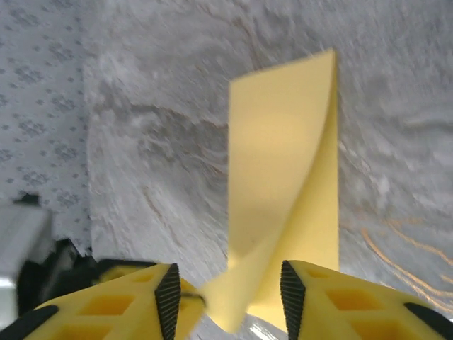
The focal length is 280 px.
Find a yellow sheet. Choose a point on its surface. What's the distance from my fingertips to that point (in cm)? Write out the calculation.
Where the fingertips would meet: pixel (230, 275), depth: about 9.3 cm
Yellow sheet: pixel (284, 203), depth: about 19.5 cm
Ahead = object depth - fingertip depth = 19.5 - 9.3 = 10.2 cm
Right of the fingertips: about 3.9 cm
Down from the fingertips: about -1.2 cm
Straight-line distance = sqrt(ahead^2 + right^2 + down^2) = sqrt(10.2^2 + 3.9^2 + (-1.2)^2) = 11.0 cm
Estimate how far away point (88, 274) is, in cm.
16.7
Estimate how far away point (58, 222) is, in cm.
67.1
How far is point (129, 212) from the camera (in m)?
0.438
